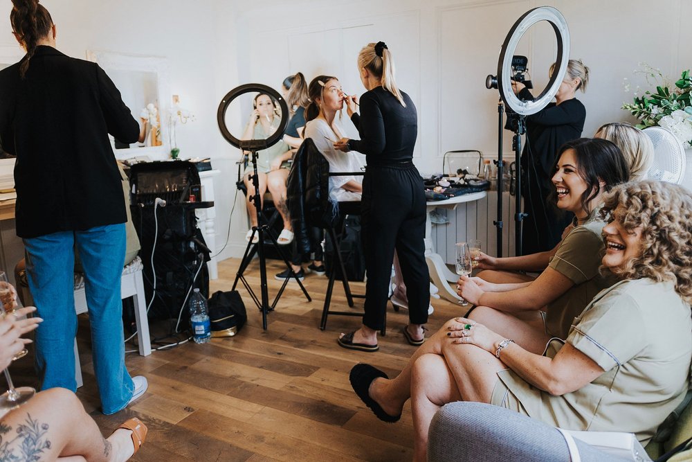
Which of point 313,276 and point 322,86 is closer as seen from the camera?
point 322,86

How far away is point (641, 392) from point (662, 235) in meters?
0.37

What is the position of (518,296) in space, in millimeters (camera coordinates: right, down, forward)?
(569, 214, 1857)

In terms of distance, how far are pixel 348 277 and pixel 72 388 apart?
7.61 feet

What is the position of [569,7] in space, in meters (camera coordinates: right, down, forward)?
(1.52, -1.51, 3.83)

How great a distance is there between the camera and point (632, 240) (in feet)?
4.43

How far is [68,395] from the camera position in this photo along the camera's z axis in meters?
1.53

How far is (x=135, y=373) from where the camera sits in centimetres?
288

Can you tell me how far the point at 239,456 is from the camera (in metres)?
2.12

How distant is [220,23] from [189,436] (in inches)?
152

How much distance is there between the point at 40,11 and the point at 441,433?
6.92ft

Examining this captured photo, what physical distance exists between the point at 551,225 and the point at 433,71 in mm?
1530

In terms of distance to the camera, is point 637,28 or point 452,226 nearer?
point 637,28

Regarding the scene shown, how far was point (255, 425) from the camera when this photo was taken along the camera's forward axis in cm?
234

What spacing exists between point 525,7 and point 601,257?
9.46 feet

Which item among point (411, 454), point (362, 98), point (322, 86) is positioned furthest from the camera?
point (322, 86)

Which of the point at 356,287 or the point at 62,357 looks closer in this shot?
the point at 62,357

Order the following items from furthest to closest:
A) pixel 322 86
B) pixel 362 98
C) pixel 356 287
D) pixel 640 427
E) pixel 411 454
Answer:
pixel 356 287 → pixel 322 86 → pixel 362 98 → pixel 411 454 → pixel 640 427

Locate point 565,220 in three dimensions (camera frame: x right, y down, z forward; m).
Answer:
(1.42, -0.07, 3.65)

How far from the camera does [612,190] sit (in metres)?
1.47

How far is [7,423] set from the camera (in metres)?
1.34

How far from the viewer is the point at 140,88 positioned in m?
4.36

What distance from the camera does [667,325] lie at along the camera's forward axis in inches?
50.3
